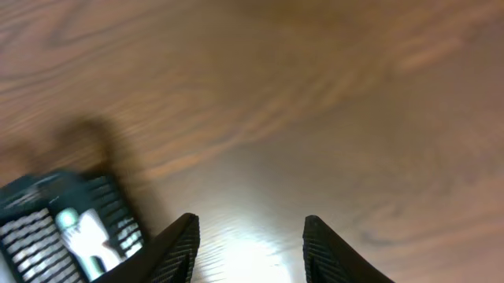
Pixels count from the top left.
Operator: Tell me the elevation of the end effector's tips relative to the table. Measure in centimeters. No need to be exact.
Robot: 26 cm
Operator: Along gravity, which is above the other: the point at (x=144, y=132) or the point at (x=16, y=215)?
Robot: the point at (x=16, y=215)
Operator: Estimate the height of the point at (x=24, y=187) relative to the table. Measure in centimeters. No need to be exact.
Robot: 9 cm
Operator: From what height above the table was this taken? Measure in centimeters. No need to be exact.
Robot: 35 cm
